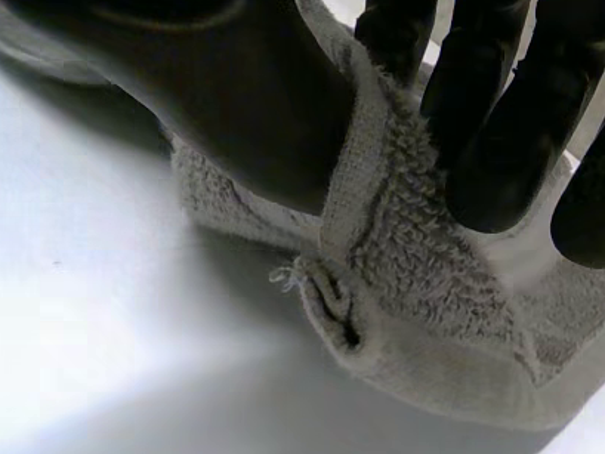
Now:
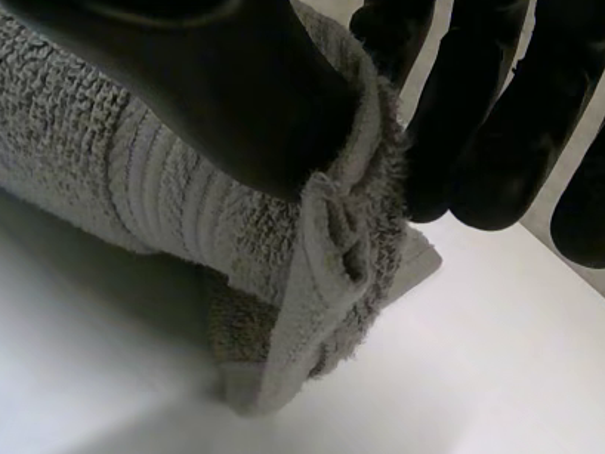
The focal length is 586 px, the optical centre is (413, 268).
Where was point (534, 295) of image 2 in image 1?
out of view
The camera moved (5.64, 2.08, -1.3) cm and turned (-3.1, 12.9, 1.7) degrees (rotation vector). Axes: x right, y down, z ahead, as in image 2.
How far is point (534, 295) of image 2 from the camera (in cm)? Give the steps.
Match in image 1: out of view, so can't triangulate
Depth by eye ≈ 51.5 cm
